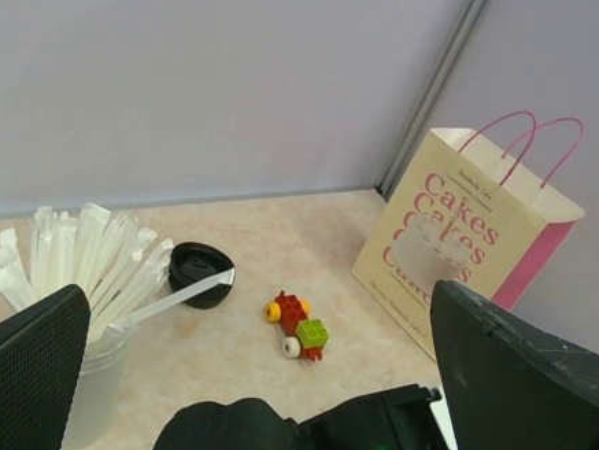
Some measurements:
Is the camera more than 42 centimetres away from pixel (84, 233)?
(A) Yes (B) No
(A)
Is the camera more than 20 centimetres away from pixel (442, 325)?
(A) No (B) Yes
(A)
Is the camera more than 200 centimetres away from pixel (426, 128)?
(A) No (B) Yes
(A)
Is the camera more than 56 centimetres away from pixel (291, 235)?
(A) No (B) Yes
(B)
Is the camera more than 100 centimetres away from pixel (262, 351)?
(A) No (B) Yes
(A)
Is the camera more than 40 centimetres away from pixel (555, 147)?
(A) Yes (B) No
(A)
